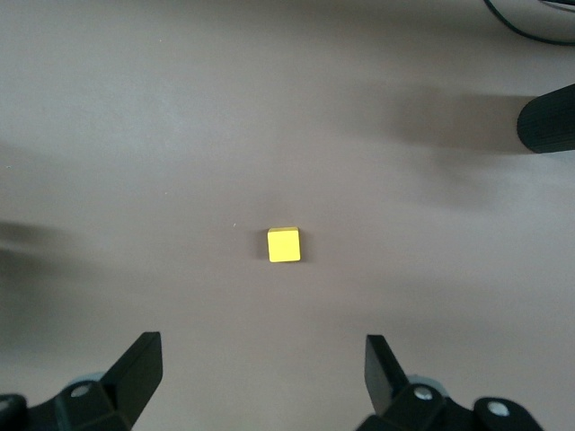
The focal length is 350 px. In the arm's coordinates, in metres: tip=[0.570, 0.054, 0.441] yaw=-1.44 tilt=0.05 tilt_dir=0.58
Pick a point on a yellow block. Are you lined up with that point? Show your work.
Yellow block: at (283, 244)
Going straight down, the gripper lands at: (286, 236)
Error right in the picture ≈ -0.005 m
Error up in the picture ≈ -0.012 m
Picture right, in the arm's axes = (cos(yaw), sin(yaw)) = (cos(-1.44), sin(-1.44)) = (0.130, -0.991)
Picture up, in the arm's axes = (-sin(yaw), cos(yaw)) = (0.991, 0.130)
Move = error right × picture right + error up × picture up = -0.005 × (0.130, -0.991) + (-0.012) × (0.991, 0.130) = (-0.013, 0.003) m
Goal = tip + move = (0.570, 0.054) + (-0.013, 0.003) = (0.557, 0.057) m
Length of the move = √((-0.013)² + 0.003²) = 0.013 m
Lined up (within 0.02 m)? 0.013 < 0.02, so yes
